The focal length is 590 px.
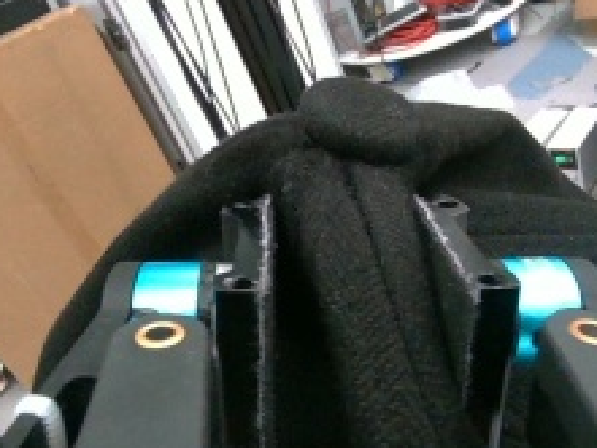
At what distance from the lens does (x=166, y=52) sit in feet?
5.111

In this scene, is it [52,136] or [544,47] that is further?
[544,47]

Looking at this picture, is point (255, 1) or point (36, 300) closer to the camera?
point (255, 1)

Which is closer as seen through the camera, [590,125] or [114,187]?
[590,125]

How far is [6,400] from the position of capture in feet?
5.884

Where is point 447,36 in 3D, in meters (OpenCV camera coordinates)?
(0.646, -0.822, 2.565)

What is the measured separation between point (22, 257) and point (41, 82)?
50.4 centimetres

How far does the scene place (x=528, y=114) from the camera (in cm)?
203.9

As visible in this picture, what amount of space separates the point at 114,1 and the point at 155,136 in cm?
40.5

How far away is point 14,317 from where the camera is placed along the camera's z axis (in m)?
1.718

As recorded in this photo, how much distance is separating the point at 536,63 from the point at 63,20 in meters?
1.772

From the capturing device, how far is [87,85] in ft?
5.328

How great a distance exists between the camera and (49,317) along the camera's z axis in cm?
177.3

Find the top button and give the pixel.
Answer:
(360,120)

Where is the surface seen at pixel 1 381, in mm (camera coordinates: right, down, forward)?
(-939, 499, 1828)

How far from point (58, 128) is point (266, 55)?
0.747 meters

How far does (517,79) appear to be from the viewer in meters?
2.289

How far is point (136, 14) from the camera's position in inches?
60.81
